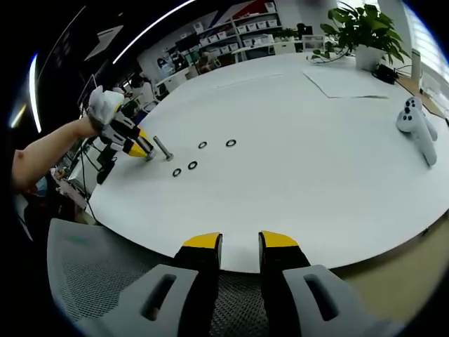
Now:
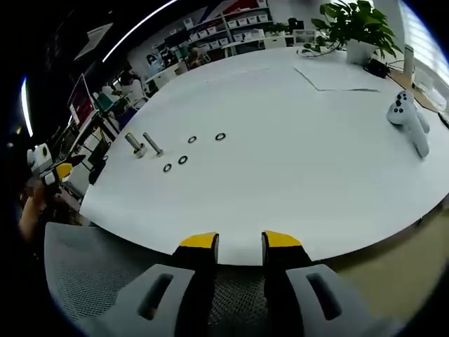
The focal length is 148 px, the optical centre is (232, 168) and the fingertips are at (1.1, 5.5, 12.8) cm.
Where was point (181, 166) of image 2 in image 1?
[190, 171]
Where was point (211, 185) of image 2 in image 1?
[220, 191]
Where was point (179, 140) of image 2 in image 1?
[190, 145]
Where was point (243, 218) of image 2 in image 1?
[249, 223]
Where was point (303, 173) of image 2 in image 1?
[311, 180]
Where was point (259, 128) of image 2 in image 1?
[270, 134]
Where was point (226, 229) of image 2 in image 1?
[232, 233]
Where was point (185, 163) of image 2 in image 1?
[195, 168]
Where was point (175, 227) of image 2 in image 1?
[181, 230]
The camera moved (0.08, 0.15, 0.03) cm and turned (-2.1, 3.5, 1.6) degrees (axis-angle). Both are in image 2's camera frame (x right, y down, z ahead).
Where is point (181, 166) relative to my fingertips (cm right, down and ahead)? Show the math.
Match in image 1: (190, 171)
Lens distortion: small
With the camera's turn undone = (190, 171) rotated by (2.1, -3.5, -1.6) degrees = (180, 167)
Disparity in x = 180 - 181 = -1 px, too small to triangulate
Depth by eye ≈ 24.5 cm
Right of the camera ≈ -9.0 cm
Down from the camera ≈ -0.2 cm
From the fingertips = (right, down, depth) - fingertips = (-9.0, -0.2, 24.5) - (1.1, 5.5, 12.8) = (-10.1, -5.7, 11.7) cm
Between the fingers? no
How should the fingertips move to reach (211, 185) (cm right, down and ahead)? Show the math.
Match in image 1: (220, 191)
Lens distortion: small
With the camera's turn undone = (220, 191) rotated by (2.1, -3.5, -1.6) degrees = (212, 186)
Disparity in x = 212 - 211 = 1 px, too small to triangulate
Depth by eye ≈ 19.9 cm
Right of the camera = (x - centre x) × depth / focal length = (211 - 232) × 19.9 / 148 = -2.8 cm
Down from the camera = (y - centre y) × depth / focal length = (185 - 168) × 19.9 / 148 = 2.3 cm
From the fingertips = (right, down, depth) - fingertips = (-2.8, 2.3, 19.9) - (1.1, 5.5, 12.8) = (-3.9, -3.2, 7.1) cm
Between the fingers? no
